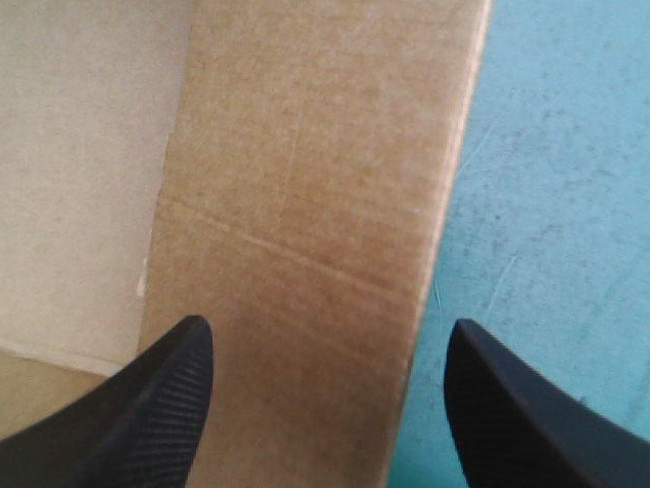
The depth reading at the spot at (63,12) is 8.9 inches.
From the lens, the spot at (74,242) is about 9.3 inches away.
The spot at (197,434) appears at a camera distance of 4.5 inches.
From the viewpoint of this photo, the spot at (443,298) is 8.9 inches away.
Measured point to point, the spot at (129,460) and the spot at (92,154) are 7.4 inches apart.
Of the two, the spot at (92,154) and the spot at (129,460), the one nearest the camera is the spot at (129,460).
